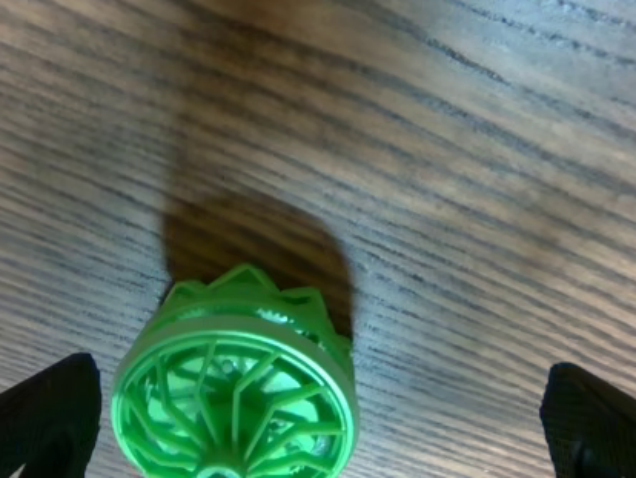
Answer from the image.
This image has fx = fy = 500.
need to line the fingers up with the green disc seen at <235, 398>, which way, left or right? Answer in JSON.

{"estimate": "left"}

